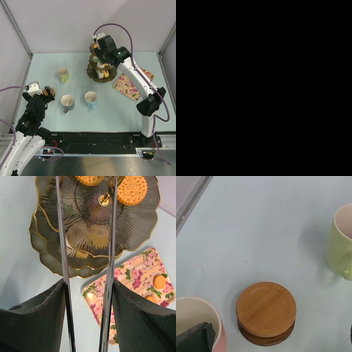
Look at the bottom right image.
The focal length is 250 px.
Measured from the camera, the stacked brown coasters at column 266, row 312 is 14.2 in away.
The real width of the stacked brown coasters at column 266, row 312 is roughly 3.4 in.
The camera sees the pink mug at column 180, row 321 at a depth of 12.1 in.
